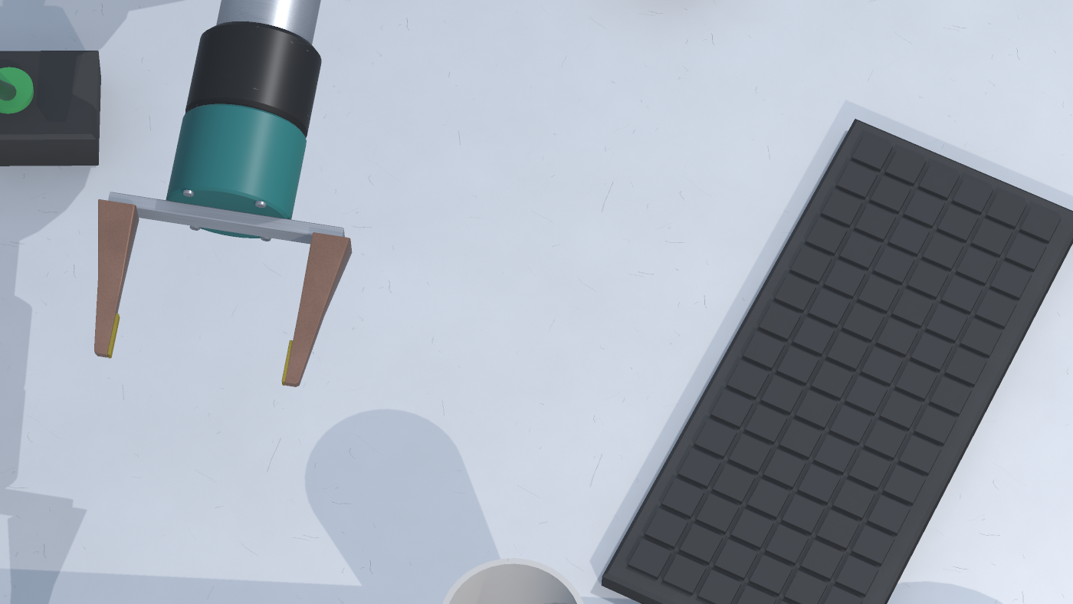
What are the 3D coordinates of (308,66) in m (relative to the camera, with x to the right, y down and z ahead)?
(-0.107, -0.111, 2.256)

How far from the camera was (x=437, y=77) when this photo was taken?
2.52 m

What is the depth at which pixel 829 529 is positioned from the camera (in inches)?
93.37

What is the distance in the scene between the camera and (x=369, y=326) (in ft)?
8.02

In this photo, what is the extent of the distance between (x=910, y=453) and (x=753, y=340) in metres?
0.10

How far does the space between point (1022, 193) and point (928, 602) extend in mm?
237

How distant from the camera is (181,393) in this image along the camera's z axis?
95.34 inches

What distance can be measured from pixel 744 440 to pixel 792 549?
0.213 feet

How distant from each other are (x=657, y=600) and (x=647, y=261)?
20.2 centimetres

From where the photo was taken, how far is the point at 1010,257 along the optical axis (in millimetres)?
2454

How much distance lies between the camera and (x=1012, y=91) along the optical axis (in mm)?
2526

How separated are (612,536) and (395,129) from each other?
26.3 centimetres

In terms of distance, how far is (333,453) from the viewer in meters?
2.41

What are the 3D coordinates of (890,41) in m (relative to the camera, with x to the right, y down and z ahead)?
(0.187, -0.138, 2.540)

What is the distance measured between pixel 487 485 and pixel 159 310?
0.639 feet

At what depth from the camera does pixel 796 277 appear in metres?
2.45

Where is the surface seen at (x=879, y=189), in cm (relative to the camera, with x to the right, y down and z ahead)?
(17.7, -5.8, 247.3)

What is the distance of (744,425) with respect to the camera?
2.40 metres
